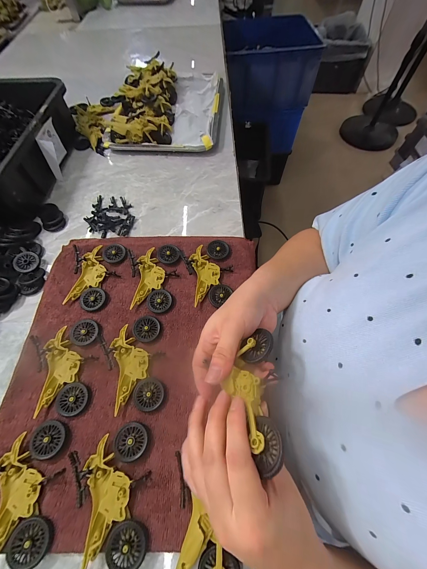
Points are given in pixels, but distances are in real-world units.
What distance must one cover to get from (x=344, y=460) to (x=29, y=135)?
65.0 cm

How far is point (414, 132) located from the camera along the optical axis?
1.327 m

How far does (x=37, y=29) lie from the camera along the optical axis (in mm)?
1059

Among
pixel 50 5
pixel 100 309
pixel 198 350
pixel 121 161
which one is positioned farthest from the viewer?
pixel 50 5

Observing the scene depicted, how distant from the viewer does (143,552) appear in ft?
0.716

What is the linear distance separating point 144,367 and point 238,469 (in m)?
0.178

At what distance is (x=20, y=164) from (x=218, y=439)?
532 millimetres

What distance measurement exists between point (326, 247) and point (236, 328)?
20.2cm

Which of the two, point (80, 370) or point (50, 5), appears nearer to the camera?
point (80, 370)

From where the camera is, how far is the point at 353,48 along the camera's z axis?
1.902 meters

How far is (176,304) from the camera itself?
0.344 meters

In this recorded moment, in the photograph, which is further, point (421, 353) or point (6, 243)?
point (6, 243)

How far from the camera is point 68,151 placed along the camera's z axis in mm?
540

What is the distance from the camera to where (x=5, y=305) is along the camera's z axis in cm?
34.7

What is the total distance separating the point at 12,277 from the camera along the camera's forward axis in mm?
365

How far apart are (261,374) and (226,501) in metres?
0.100

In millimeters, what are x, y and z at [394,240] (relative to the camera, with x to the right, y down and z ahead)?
(162, -40, 205)

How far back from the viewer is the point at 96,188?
0.484 meters

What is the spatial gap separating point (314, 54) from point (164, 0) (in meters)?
0.793

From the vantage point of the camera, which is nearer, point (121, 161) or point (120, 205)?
point (120, 205)

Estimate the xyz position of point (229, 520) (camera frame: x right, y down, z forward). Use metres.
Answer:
(0.011, 0.155, 0.150)

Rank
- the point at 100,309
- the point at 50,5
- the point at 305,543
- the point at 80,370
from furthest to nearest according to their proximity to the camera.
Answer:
the point at 50,5 > the point at 100,309 > the point at 80,370 > the point at 305,543

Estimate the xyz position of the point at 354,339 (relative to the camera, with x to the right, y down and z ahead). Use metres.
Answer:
(0.128, 0.050, 0.206)
